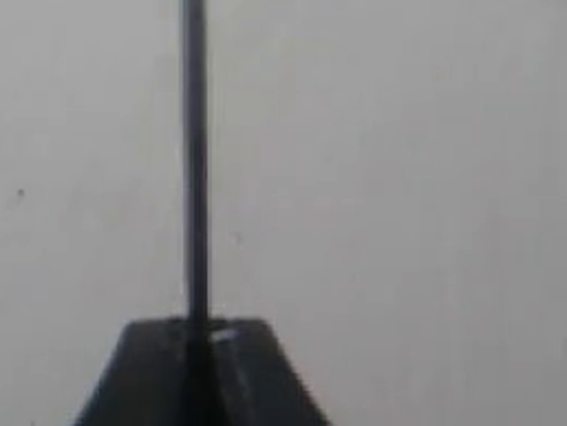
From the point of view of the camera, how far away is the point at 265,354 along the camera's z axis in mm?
108

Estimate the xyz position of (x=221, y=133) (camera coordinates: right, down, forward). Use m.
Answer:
(-0.015, -0.019, 0.257)

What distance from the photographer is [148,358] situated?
0.347 feet

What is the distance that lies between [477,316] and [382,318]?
0.021m

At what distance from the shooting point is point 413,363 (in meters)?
0.247

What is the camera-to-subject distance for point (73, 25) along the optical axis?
26.9cm

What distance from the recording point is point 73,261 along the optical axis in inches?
10.86

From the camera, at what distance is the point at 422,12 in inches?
9.35

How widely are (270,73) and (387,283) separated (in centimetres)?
5.4

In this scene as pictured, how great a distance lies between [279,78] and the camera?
0.251m

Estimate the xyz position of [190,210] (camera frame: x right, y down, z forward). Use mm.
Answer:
(-22, 0, 263)

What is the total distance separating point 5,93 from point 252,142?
2.80 inches

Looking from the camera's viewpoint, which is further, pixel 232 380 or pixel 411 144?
pixel 411 144

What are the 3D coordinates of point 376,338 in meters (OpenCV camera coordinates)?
(0.020, 0.028, 0.250)

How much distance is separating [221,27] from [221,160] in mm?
32

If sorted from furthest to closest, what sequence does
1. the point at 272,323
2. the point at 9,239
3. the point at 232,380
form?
the point at 9,239, the point at 272,323, the point at 232,380

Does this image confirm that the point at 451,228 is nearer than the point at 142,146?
Yes

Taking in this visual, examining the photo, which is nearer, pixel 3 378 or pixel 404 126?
pixel 404 126

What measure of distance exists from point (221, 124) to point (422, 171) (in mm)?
49

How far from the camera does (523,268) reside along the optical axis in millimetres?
236

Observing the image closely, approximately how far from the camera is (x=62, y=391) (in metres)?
0.281

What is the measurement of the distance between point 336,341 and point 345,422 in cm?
1.8

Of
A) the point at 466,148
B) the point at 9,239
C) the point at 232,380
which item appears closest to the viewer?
the point at 232,380
